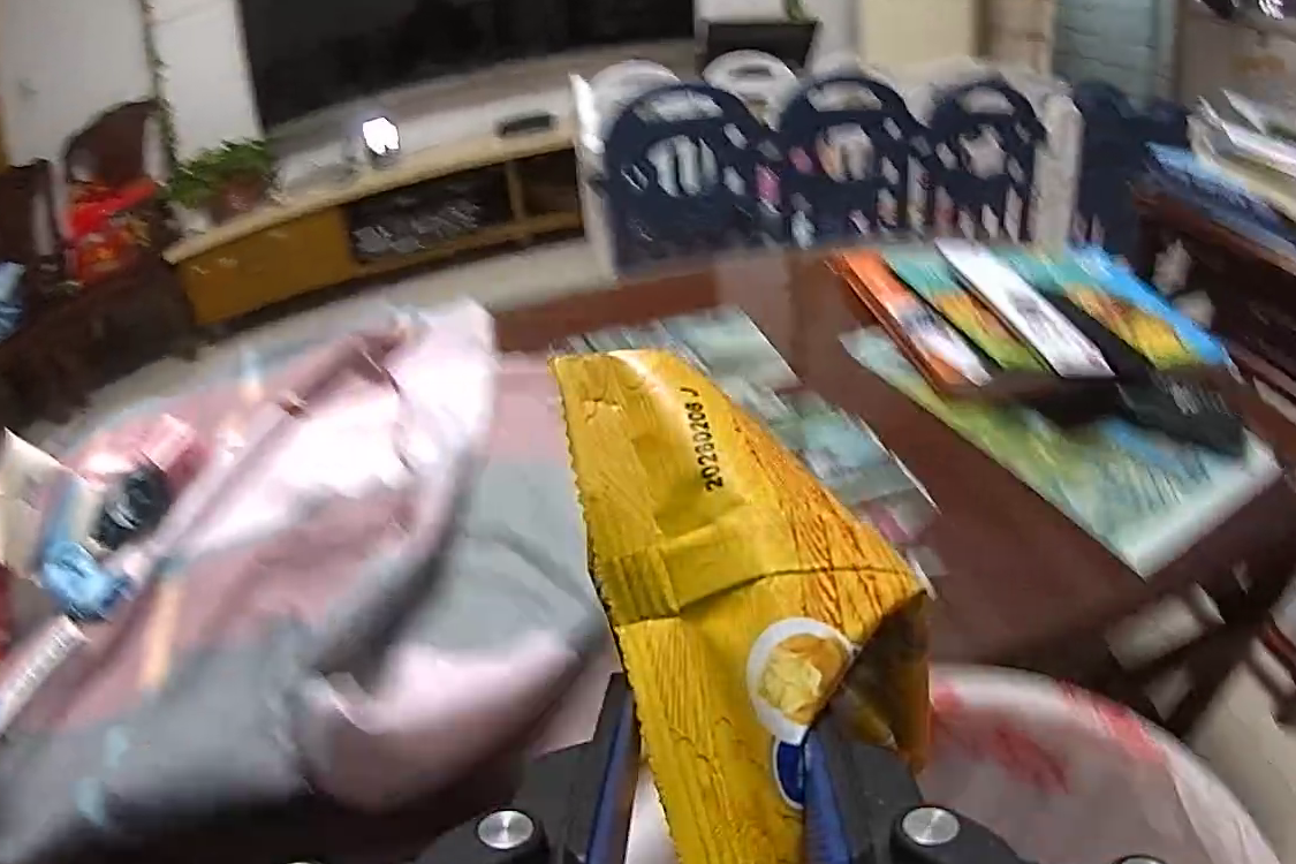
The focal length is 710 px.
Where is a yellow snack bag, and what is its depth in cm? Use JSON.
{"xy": [744, 609], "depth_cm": 11.1}
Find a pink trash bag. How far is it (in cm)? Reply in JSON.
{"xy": [1113, 782], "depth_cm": 25.1}
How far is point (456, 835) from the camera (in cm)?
7.3
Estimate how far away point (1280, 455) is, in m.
0.409
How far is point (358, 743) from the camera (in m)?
0.228
